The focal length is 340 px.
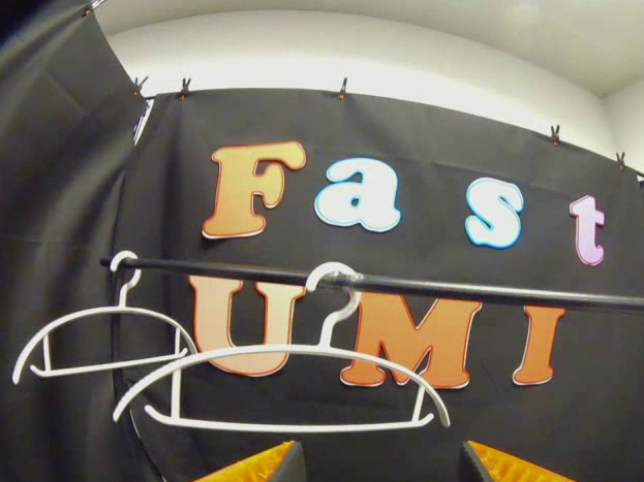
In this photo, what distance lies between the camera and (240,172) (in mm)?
899

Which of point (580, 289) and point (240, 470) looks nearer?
point (240, 470)

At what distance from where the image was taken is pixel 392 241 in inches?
33.18

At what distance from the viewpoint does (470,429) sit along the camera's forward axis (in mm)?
720

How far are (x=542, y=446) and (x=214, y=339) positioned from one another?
1065 millimetres

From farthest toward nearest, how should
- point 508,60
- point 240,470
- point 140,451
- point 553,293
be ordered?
1. point 508,60
2. point 140,451
3. point 553,293
4. point 240,470

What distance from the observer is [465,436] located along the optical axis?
28.31 inches

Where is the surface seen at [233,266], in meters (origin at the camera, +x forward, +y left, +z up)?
(0.361, 0.100, -0.030)

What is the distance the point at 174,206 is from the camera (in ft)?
2.938

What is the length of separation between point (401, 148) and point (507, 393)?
34.41 inches

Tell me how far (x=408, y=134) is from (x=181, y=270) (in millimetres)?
796

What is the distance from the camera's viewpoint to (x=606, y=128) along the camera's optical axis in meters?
1.419

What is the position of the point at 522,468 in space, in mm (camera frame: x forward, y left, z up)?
(89, -81, -109)

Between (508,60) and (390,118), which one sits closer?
(390,118)

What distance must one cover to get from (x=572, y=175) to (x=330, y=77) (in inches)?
37.14

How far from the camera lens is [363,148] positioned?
91.6 centimetres

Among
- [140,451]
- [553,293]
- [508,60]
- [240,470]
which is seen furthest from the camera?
[508,60]

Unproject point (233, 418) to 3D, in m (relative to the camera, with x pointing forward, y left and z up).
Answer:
(0.781, 0.277, -0.543)

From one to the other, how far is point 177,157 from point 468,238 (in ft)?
2.969

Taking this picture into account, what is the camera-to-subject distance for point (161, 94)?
3.304 feet

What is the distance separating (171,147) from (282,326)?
72.8 centimetres

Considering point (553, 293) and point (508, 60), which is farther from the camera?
point (508, 60)

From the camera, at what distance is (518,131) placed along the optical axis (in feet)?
3.068
